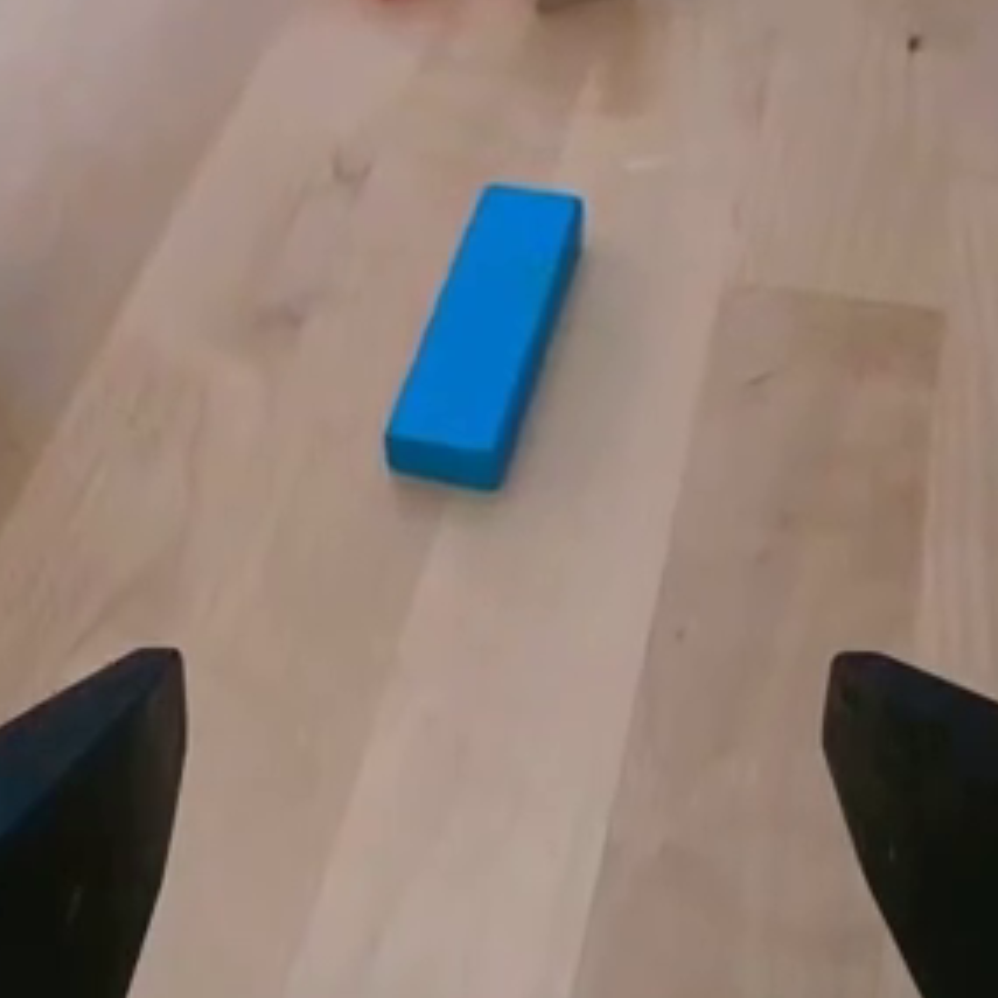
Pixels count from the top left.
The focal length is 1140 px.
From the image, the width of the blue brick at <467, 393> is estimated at 2.6 cm.
